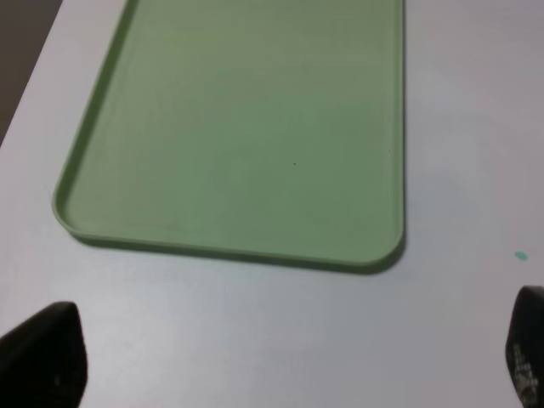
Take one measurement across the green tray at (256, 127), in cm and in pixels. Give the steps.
True size ≈ 27.0 cm
Edges: (76, 136), (404, 136)
Apparent size = 404 - 76 = 328 px
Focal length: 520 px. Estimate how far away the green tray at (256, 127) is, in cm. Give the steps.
Depth = focal length × true size / apparent size = 520 × 27.0 / 328 = 42.8 cm
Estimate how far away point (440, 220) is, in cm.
39.4
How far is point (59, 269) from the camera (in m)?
0.374
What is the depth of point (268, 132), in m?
0.435
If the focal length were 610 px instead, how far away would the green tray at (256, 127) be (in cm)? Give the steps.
Depth = focal length × true size / apparent size = 610 × 27.0 / 328 = 50.2 cm
